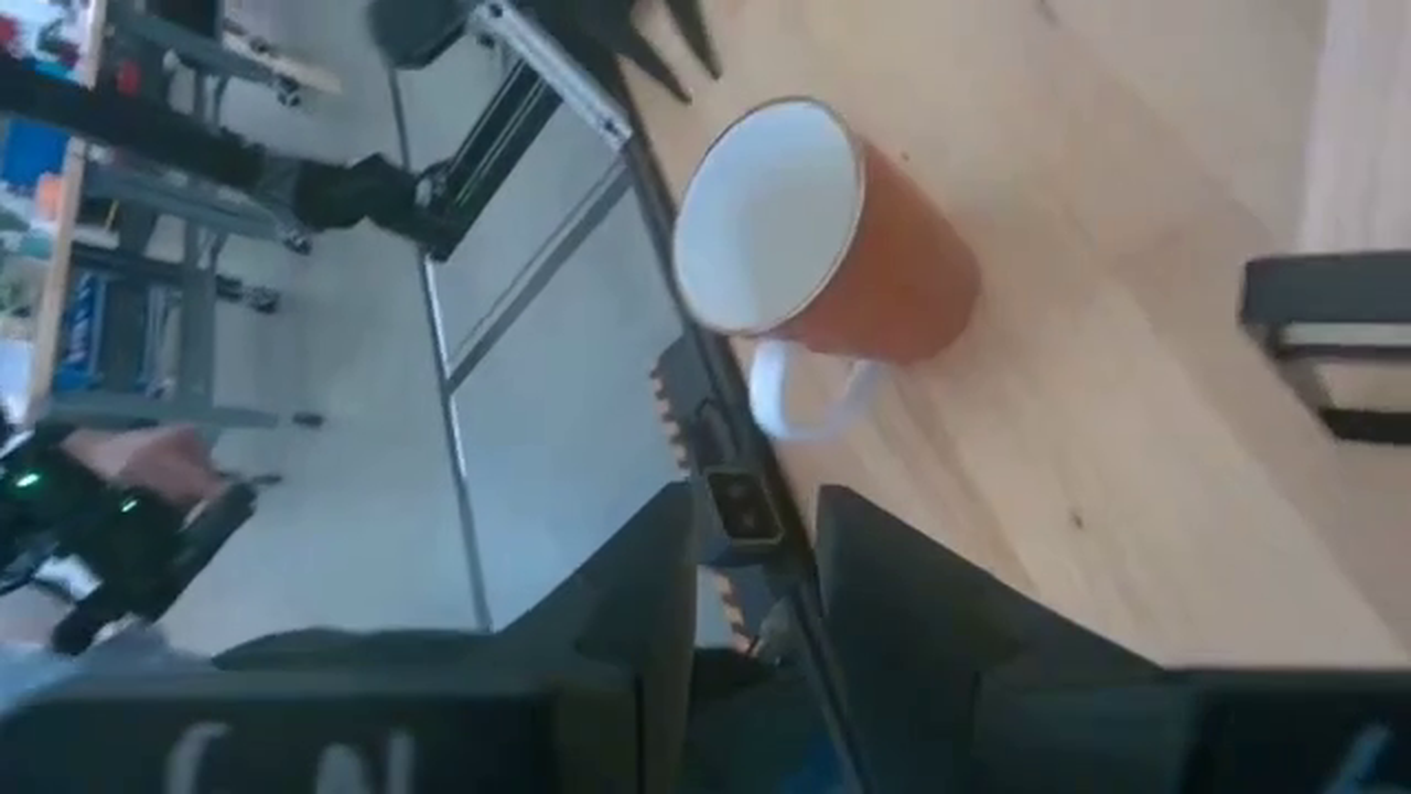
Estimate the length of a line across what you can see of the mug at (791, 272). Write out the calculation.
True span ≈ 9.4 cm
Edge pixels: (718, 331), (910, 179)
Span in the image = √((910 − 718)² + (331 − 179)²) = 245 px
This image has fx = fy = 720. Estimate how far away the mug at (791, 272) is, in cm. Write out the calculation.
Distance = focal length × true span / span in the image = 720 × 9.4 / 245 = 27.6 cm
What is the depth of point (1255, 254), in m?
0.263
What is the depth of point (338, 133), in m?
3.871
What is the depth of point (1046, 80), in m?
0.329
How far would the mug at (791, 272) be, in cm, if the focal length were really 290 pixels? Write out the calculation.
Distance = focal length × true span / span in the image = 290 × 9.4 / 245 = 11.1 cm
